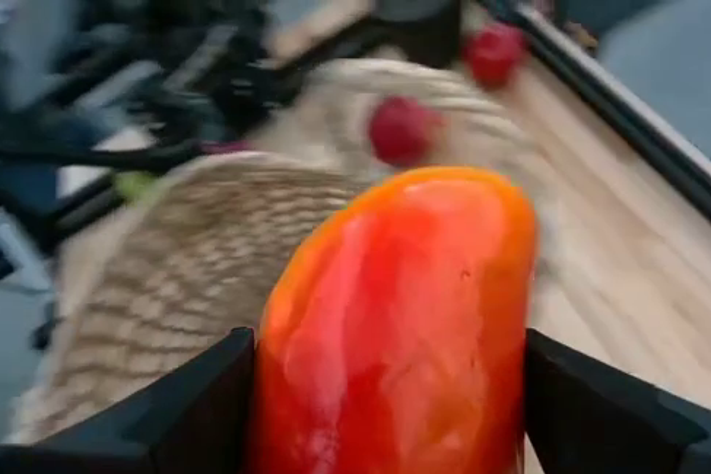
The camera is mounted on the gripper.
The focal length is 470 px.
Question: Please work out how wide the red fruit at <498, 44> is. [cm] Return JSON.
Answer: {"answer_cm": 5.7}

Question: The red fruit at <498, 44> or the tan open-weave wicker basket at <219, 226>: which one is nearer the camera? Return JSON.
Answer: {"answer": "tan open-weave wicker basket"}

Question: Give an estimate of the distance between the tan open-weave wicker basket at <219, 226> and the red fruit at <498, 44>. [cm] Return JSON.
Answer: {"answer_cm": 36.2}

